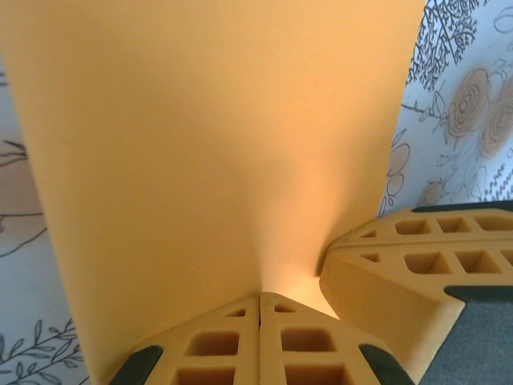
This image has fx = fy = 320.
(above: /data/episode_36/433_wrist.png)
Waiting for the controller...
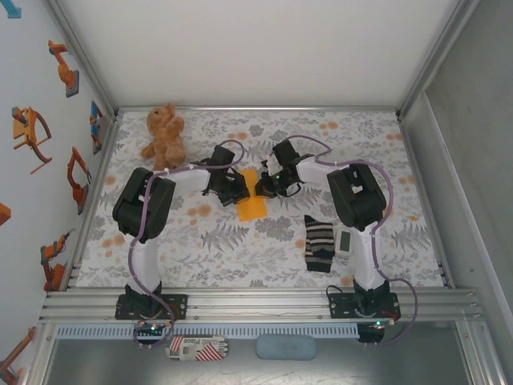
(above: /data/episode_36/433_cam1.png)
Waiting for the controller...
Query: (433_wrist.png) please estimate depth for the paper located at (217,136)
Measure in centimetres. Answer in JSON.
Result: {"result_cm": 6.4}
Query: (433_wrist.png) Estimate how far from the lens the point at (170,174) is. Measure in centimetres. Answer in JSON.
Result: {"result_cm": 6.1}
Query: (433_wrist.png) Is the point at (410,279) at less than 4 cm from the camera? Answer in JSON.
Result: {"result": false}
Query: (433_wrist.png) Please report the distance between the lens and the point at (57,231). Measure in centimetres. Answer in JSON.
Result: {"result_cm": 5.3}
